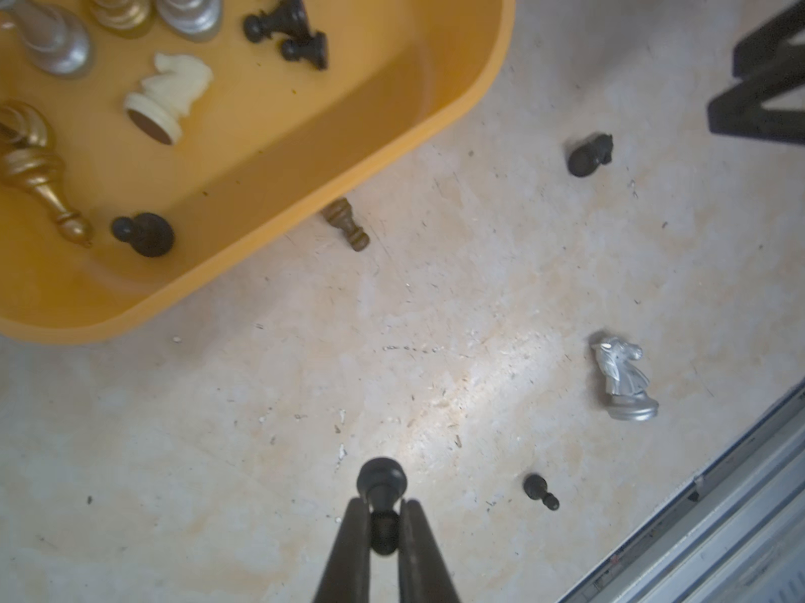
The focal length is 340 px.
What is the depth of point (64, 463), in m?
0.185
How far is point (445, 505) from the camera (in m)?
0.223
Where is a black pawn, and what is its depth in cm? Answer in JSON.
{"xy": [143, 231], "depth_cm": 16.8}
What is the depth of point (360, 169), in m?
0.134
